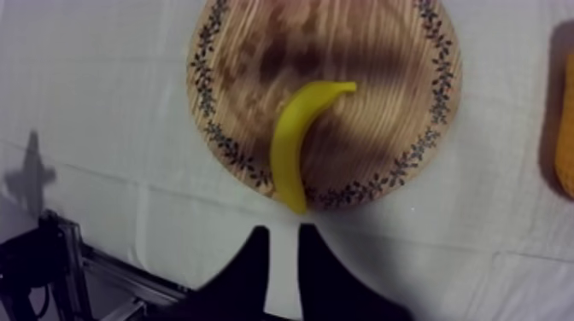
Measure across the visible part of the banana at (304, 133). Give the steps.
Real size ≈ 12.6 cm
Endpoints: (279, 195), (326, 81)
Apparent size = √((326 - 279)² + (195 - 81)²) = 123 px
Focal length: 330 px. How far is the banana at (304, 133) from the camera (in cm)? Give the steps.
Depth = focal length × real size / apparent size = 330 × 12.6 / 123 = 33.8 cm
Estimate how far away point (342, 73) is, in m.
0.342
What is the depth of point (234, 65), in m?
0.365
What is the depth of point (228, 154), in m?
0.373
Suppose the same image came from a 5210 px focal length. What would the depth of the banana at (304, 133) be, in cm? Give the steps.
Depth = focal length × real size / apparent size = 5210 × 12.6 / 123 = 533.7 cm
